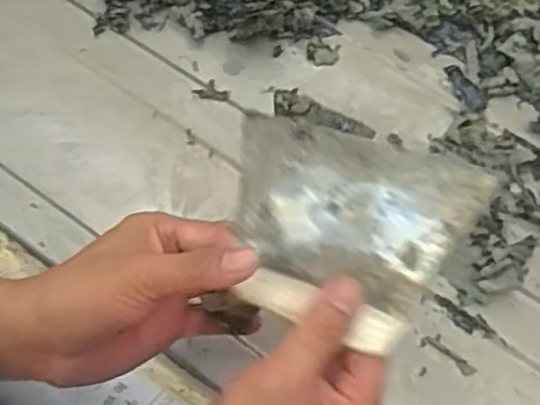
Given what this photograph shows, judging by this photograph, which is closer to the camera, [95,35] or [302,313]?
[302,313]

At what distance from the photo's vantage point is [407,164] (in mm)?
353

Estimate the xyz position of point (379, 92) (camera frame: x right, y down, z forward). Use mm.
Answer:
(91, -91, 592)

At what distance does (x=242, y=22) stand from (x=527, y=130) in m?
0.248

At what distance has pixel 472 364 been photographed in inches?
19.71

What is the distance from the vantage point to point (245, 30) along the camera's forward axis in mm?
600

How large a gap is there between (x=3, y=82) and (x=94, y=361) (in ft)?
1.049

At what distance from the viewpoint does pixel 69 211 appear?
550mm

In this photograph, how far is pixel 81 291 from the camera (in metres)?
0.348

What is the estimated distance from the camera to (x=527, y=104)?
1.922ft

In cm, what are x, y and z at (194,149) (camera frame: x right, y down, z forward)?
(-6.1, -4.3, 56.6)

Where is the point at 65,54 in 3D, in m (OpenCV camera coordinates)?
(-0.176, -0.127, 0.603)

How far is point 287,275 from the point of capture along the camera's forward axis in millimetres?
371

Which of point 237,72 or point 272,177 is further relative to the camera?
point 237,72

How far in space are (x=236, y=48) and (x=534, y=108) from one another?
0.822 feet

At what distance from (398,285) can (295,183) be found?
7.7 centimetres

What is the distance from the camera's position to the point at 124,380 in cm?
49.3

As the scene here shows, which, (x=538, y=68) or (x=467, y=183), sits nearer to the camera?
(x=467, y=183)

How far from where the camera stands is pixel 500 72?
0.596 m

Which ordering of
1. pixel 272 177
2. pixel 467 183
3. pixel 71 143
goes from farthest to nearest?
pixel 71 143, pixel 272 177, pixel 467 183

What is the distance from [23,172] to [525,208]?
15.41 inches

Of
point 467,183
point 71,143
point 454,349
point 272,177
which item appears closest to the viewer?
point 467,183

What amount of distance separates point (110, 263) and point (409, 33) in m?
0.368
